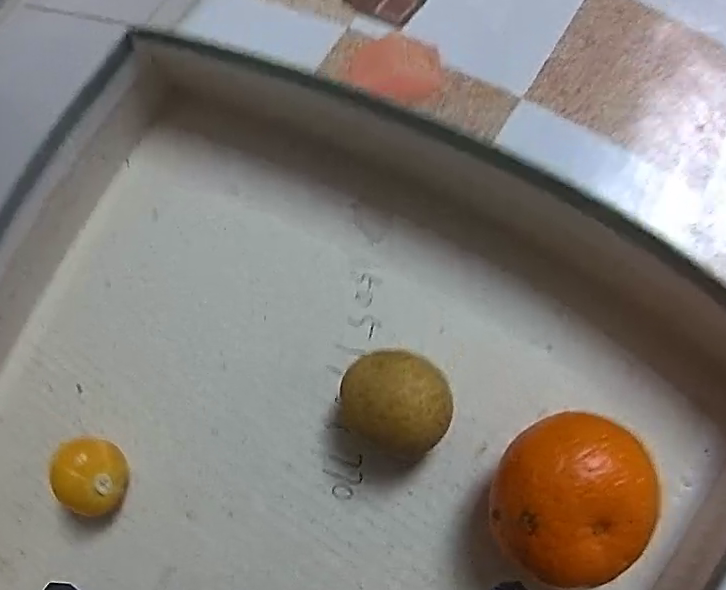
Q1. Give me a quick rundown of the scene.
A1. Three round fruit-like items sit spread out in a shallow pale tray with a dark rim: a small yellow one on the left, a brown one near the middle and a large orange on the right. There is some faint handwriting on the tray floor. Beyond the rim is a checkered tan and white surface with a pinkish-orange patch on it.

Q2. Tell me the distance between the camera and the longan @ <395, 406>. Report lengths in inches. Tell me briefly.
A2. The longan @ <395, 406> sits about 5.3 in away.

Q3. From the camera, how far is the point at <724, 455>, in inches? Tell me briefly.
A3. About 5.5 in.

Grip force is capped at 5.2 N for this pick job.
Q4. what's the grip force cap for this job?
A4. The grip force cap is 5.2 N.

Q5. In this image, which is closer: the point at <130, 134> or the point at <686, 200>? Tell me briefly.
A5. Going with the point at <686, 200>.

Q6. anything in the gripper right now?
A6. Nothing that I can see

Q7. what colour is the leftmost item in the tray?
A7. It's yellow.

